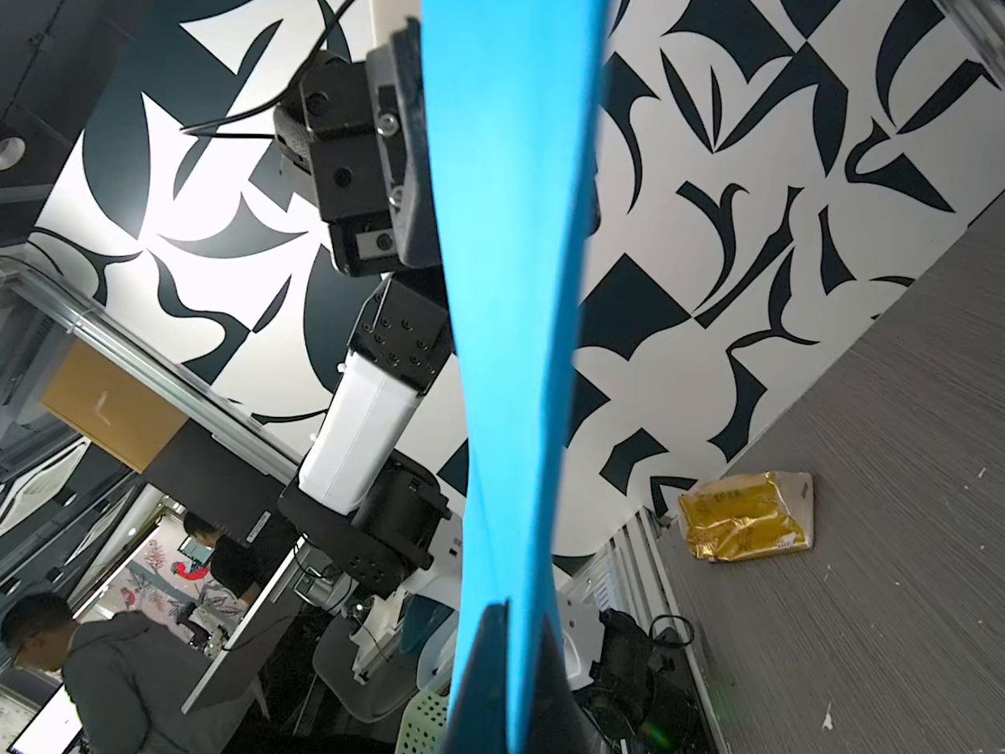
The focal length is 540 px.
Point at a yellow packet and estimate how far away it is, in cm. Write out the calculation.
Pixel: (745, 513)
Edge pixels: (683, 526), (812, 505)
Size in pixels = √((812 − 683)² + (526 − 505)²) = 131 px
Physical size ≈ 15.6 cm
Depth = focal length × physical size / size in pixels = 540 × 15.6 / 131 = 64.3 cm
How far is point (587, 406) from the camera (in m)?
0.797
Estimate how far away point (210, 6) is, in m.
0.633
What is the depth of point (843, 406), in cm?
65.7
